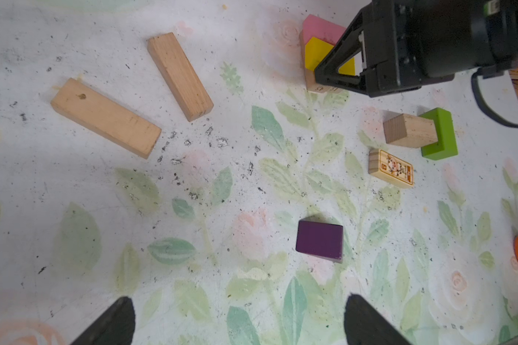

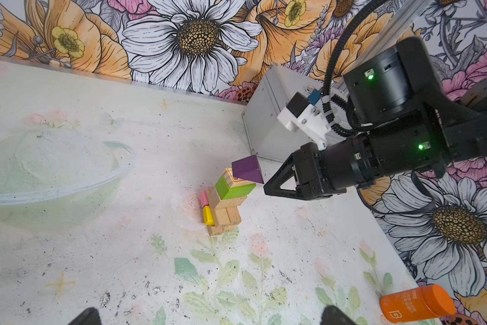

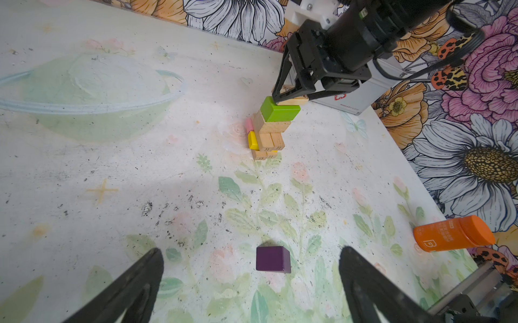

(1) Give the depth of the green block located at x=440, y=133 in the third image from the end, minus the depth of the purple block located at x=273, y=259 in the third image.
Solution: 7.4 cm
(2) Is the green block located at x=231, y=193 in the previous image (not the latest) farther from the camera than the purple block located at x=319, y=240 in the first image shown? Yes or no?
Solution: yes
